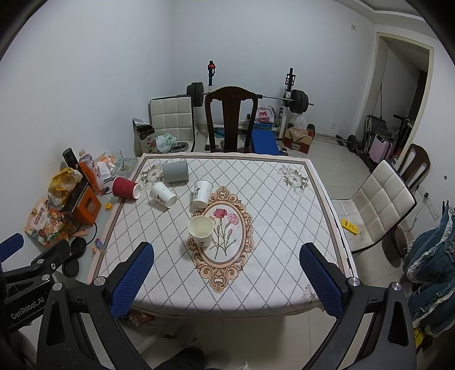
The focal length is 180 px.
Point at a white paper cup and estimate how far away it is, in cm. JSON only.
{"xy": [160, 191], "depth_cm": 60.7}
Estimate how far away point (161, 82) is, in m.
1.519
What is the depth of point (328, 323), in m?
0.800
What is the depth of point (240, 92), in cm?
120.1
